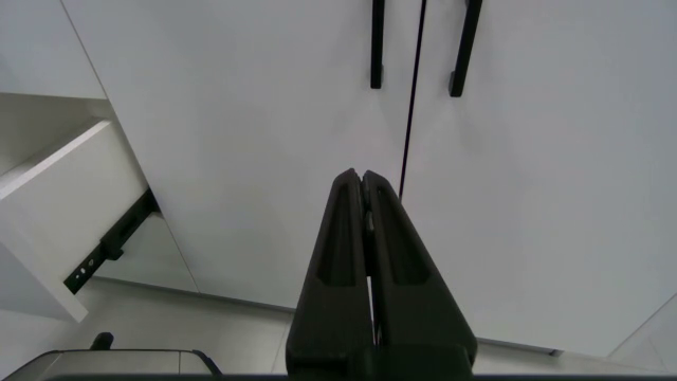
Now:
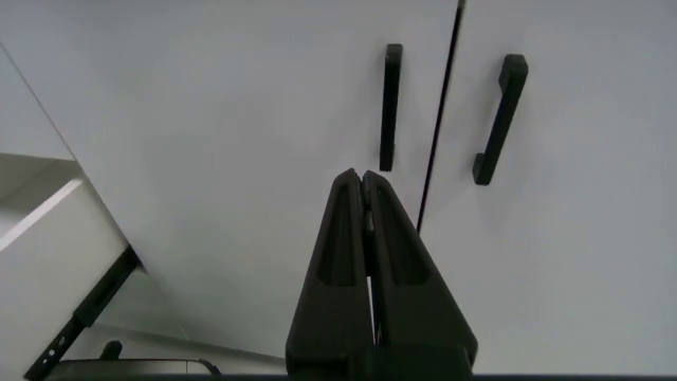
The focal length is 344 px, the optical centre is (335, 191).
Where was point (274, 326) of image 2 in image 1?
[278, 271]
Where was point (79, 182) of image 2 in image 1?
[108, 123]
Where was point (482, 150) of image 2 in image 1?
[456, 67]
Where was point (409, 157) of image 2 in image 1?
[395, 76]
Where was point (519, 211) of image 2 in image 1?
[491, 126]
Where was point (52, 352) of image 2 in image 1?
[83, 270]
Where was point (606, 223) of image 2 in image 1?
[564, 135]
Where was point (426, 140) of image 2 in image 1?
[409, 58]
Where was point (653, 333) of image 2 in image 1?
[616, 253]
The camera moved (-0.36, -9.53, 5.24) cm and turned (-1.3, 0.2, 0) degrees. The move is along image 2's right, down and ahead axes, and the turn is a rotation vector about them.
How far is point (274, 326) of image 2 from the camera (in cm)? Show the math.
Same point in image 1: (278, 271)
Lens distortion: small
Corrected for the turn = (278, 271) rotated by (1.3, -0.2, 0) degrees = (277, 263)
Disparity in y = 263 - 326 = -63 px
Pixels from centre = 263 - 191 = 72 px
Depth = (focal length * move down - pixels from centre * move ahead) / disparity = (344 * (-9.53) - 72 * 5.24) / (-63) = (-3278.32 - 377.28) / (-63) = -3655.6 / (-63) = 58.0 cm
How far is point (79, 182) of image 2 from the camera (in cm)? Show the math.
Same point in image 1: (108, 123)
Lens distortion: small
Corrected for the turn = (108, 123) rotated by (1.3, -0.2, 0) degrees = (105, 115)
Disparity in y = 115 - 182 = -67 px
Pixels from centre = 115 - 191 = -76 px
Depth = (focal length * move down - pixels from centre * move ahead) / disparity = (344 * (-9.53) - (-76) * 5.24) / (-67) = (-3278.32 - (-398.24)) / (-67) = -2880.08 / (-67) = 43.0 cm
